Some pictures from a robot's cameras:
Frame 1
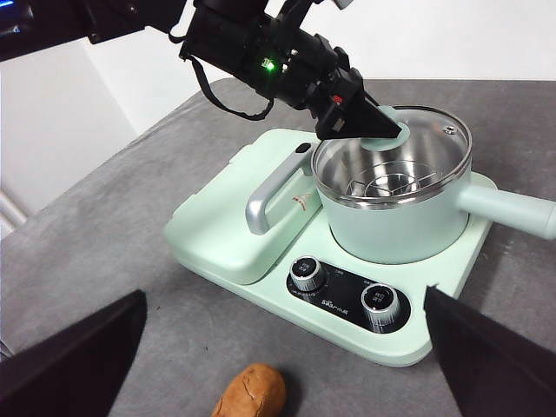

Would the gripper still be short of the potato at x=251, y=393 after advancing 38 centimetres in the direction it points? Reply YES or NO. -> NO
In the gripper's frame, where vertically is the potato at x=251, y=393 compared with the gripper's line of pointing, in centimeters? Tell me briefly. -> Nudge it 21.4 centimetres down.
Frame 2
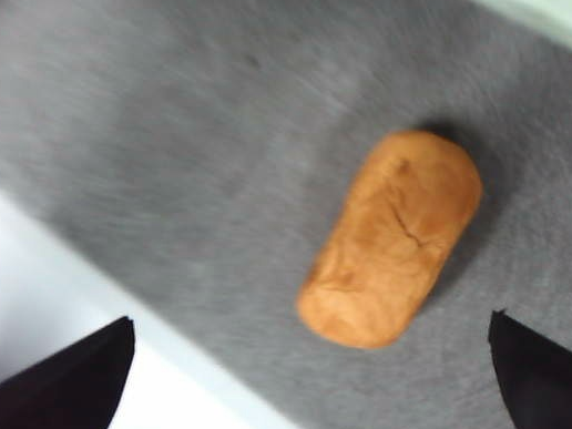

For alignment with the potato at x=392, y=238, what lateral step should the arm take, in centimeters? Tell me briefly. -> Something like 2.8 centimetres to the right.
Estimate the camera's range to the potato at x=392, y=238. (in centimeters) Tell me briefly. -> Close to 18.1 centimetres.
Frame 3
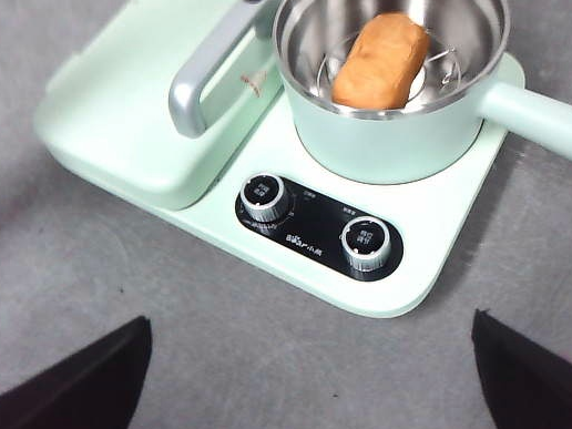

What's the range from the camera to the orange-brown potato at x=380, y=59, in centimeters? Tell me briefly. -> Its depth is about 32.7 centimetres.
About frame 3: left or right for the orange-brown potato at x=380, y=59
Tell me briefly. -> Right, no doubt.
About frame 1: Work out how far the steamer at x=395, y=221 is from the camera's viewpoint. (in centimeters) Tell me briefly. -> I'd say 36.4 centimetres.
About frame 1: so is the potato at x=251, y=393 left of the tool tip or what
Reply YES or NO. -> YES
